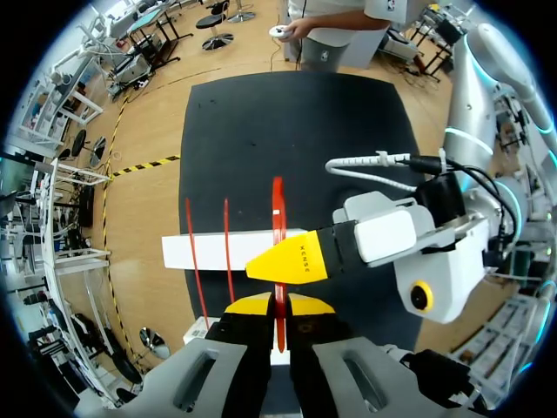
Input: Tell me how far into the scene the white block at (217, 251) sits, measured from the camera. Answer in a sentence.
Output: The depth is 30.0 centimetres.
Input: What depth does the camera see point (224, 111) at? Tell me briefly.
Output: About 42.3 centimetres.
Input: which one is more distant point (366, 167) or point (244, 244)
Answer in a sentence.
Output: Point (366, 167), it's more distant.
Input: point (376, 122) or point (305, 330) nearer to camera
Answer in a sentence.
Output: That's point (305, 330).
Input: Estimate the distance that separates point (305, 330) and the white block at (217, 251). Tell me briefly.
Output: roughly 26.6 centimetres
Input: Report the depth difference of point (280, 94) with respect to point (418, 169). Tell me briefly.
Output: 31.1 centimetres farther.
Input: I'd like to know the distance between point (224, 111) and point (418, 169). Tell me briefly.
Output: Looks like 47.1 centimetres.
